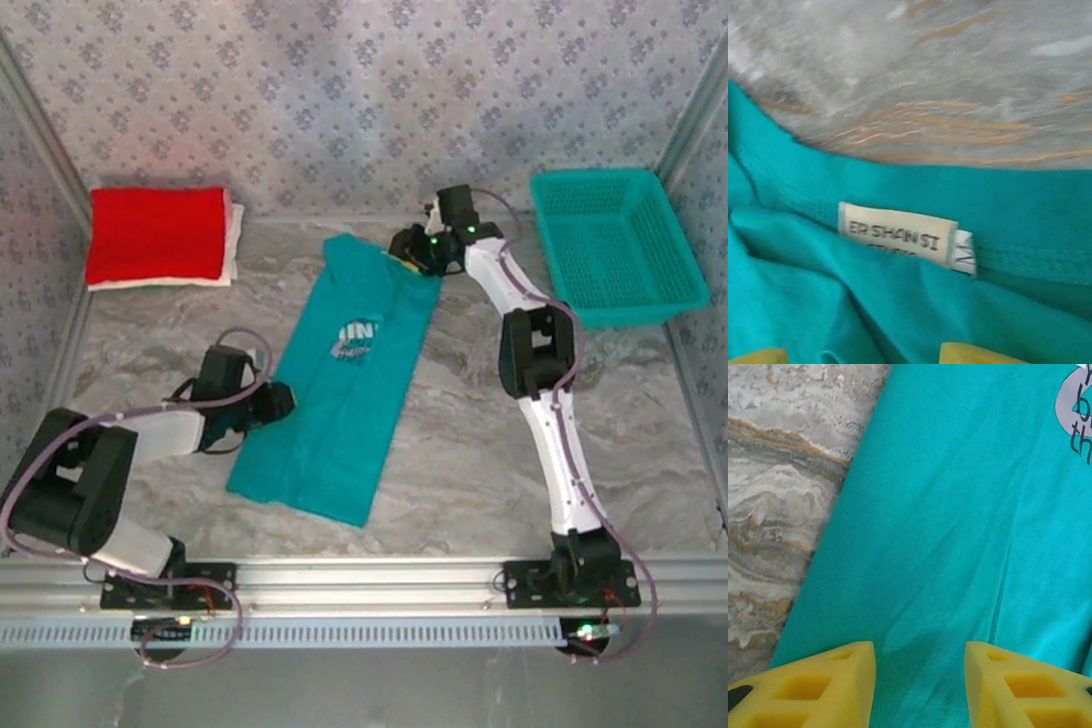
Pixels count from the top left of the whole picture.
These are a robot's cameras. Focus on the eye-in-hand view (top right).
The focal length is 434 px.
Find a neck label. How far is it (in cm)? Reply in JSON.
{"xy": [905, 237], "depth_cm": 11.6}
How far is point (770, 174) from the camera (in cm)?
15.7
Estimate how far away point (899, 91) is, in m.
0.12
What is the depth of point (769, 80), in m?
0.16
